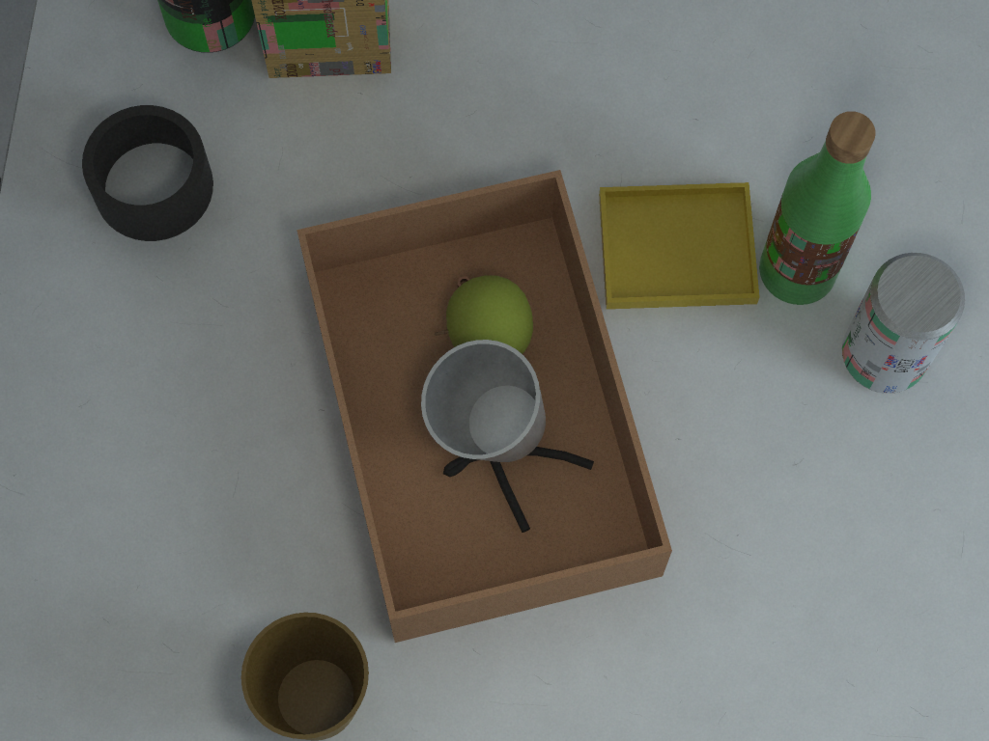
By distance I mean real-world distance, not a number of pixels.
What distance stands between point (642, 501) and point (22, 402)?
0.47 m

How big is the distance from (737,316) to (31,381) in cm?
53.7

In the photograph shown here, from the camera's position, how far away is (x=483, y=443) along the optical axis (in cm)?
138.9

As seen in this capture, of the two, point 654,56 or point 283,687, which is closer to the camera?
point 283,687

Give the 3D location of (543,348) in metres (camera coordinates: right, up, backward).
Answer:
(0.037, 0.016, -1.428)

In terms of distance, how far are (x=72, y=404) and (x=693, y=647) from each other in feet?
1.62

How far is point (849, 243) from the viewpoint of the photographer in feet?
4.44

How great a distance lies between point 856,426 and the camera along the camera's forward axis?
4.629 ft

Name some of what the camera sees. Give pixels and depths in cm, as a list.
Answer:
- bottle (819, 214): 130.4 cm
- tray (678, 246): 145.7 cm

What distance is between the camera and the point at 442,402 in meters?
1.36

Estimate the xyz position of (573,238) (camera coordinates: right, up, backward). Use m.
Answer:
(0.058, 0.097, -1.382)

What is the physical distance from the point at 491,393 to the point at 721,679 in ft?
0.88

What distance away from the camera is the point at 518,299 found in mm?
1377

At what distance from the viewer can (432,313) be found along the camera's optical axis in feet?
4.72

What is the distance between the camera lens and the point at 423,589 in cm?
136.5

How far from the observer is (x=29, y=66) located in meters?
1.51

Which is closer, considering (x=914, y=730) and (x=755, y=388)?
(x=914, y=730)

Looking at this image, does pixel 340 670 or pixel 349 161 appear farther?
pixel 349 161
